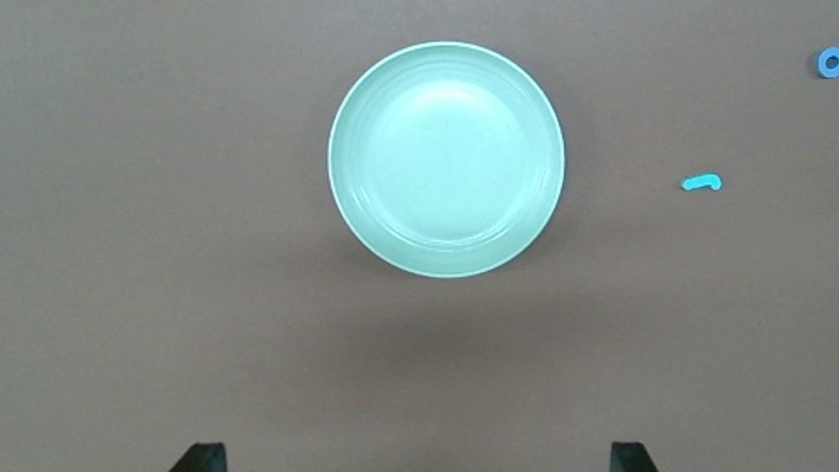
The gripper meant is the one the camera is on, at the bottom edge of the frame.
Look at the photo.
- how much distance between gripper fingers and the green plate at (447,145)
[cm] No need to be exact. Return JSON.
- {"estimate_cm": 41}
